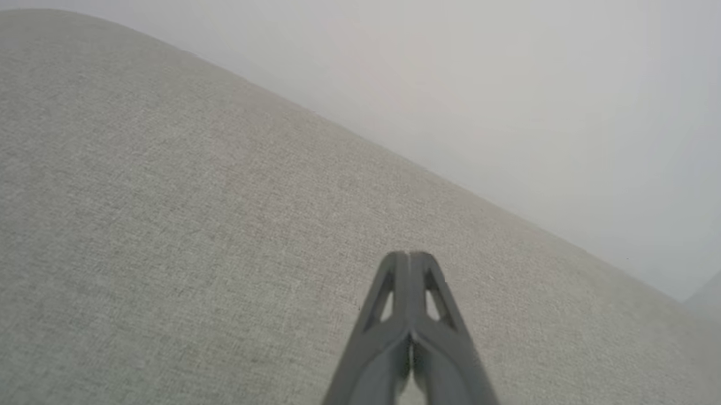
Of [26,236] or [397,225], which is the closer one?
[26,236]

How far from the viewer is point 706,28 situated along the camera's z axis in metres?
0.512

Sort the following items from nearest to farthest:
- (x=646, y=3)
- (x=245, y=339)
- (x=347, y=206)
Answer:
1. (x=245, y=339)
2. (x=347, y=206)
3. (x=646, y=3)

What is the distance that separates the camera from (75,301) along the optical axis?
0.651 feet

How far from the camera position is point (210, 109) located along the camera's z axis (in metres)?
0.373

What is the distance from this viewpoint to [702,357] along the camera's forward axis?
38.2 centimetres

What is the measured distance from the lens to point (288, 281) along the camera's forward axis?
0.249 metres

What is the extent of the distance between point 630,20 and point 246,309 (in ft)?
1.905

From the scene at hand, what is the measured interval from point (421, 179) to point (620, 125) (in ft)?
1.207

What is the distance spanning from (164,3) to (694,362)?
74.4 centimetres

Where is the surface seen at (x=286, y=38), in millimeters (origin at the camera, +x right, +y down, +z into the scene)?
(-97, -218, 601)

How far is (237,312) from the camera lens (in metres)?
0.222

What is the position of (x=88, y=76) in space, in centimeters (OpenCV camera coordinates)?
(-20.1, -9.4, 34.7)

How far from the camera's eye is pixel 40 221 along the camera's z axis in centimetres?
22.4

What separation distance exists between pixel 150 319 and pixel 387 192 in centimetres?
21.8

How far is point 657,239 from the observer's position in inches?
26.67

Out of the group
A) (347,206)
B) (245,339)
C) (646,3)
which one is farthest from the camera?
(646,3)

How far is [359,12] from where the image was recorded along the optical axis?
1.882ft

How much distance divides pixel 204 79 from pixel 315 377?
0.316 meters

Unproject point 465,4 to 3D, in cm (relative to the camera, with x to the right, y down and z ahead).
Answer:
(13.5, -25.4, 55.0)

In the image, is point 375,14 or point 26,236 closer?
point 26,236

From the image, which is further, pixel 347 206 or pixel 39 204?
pixel 347 206

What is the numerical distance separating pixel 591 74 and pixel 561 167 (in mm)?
142
